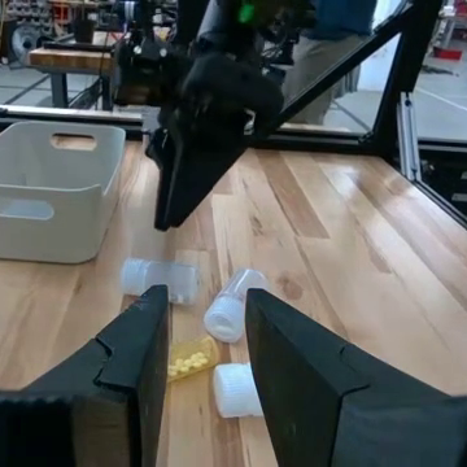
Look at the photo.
Along the line the hand is pointing, how far ahead of the fingertips does the pill bottle at (225, 315) lie, in cm? Leave out the unit. 18.9
How far ahead, along the approach direction, is the basket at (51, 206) from the gripper fingers, in cm? Leave out the unit. 26.1
Is the pill bottle at (225, 315) further left than the gripper is? True or false? false
